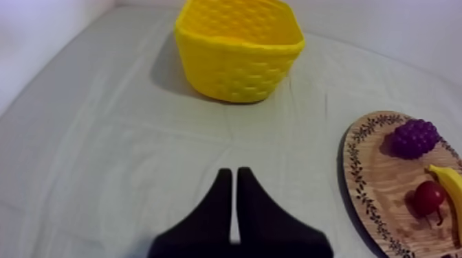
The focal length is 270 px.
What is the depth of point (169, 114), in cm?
39.6
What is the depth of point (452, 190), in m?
0.327
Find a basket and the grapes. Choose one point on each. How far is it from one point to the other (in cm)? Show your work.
Basket: at (237, 69), depth ≈ 35.9 cm
Grapes: at (414, 139), depth ≈ 35.5 cm
Gap in the image plane ≈ 30.4 cm
Depth gap = 35.9 - 35.5 = 0.4 cm
Total distance = sqrt(gap in the image plane^2 + depth gap^2) = sqrt(30.4^2 + 0.4^2) = 30.4 cm
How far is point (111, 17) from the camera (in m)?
0.603
